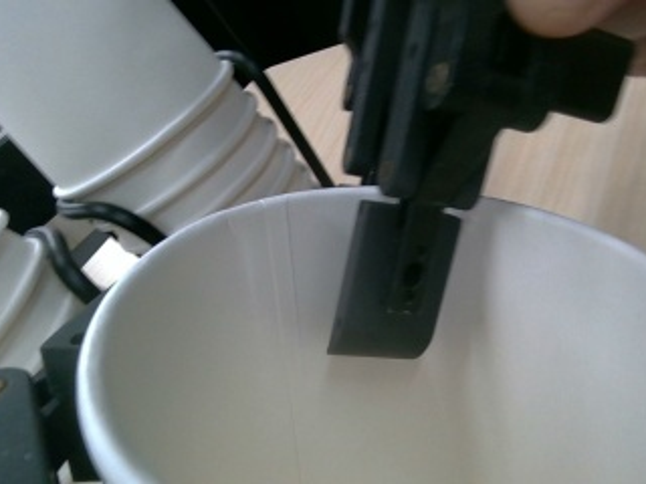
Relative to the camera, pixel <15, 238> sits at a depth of 147mm.
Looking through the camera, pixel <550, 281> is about 83mm away.
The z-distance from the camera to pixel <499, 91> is 68mm.
